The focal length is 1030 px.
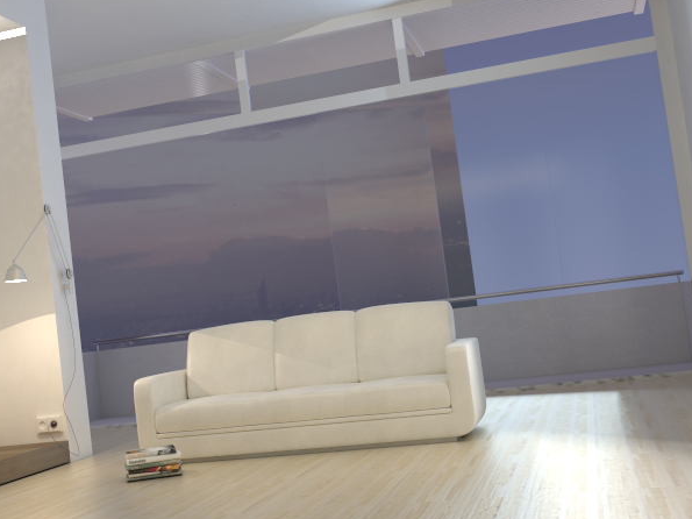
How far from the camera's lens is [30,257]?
7.43 metres

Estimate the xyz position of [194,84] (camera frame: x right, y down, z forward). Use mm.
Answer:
(-1627, -1886, 11003)

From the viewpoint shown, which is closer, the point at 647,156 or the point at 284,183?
the point at 647,156

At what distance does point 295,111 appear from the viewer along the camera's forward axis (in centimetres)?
970

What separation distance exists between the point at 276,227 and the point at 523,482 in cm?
1091

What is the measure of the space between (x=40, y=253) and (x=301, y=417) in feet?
8.07

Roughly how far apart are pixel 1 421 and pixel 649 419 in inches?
177

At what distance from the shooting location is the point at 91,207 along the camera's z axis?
45.9ft

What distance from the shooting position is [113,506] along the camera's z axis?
5076 mm

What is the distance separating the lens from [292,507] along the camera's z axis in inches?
178

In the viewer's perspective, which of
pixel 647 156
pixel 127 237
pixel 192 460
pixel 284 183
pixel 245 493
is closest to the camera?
pixel 245 493

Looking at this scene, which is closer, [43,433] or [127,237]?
[43,433]

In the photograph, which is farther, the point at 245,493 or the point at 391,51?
the point at 391,51

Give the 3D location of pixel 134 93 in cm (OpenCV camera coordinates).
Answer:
(-230, -180, 1106)

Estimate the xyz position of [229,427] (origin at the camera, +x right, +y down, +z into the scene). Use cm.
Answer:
(-73, 106, 646)

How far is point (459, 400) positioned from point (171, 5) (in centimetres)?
438

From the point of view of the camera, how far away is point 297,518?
14.0 feet

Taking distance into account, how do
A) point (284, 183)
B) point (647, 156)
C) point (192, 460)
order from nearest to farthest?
1. point (192, 460)
2. point (647, 156)
3. point (284, 183)

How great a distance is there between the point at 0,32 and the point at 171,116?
715 cm

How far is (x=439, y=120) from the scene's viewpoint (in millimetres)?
9427

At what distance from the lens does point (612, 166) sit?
9086mm

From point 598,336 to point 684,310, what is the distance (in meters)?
0.72

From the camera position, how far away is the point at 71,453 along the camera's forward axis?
7286mm
